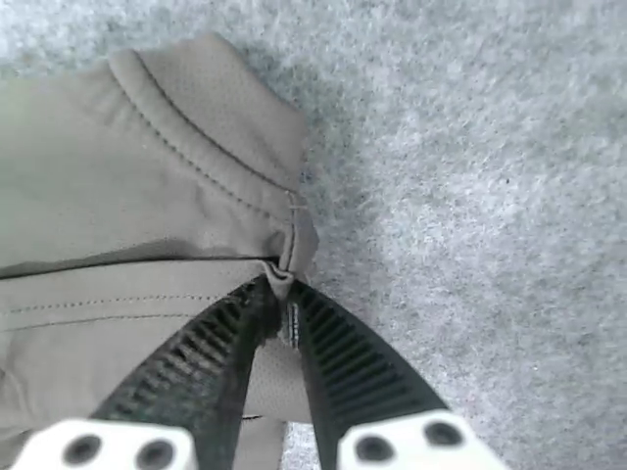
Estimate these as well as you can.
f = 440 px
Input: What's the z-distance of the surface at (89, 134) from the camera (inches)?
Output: 5 inches.
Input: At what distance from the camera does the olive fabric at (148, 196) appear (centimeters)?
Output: 13 centimeters.
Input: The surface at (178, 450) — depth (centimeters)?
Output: 7 centimeters.
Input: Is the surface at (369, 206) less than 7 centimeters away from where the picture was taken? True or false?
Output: False.
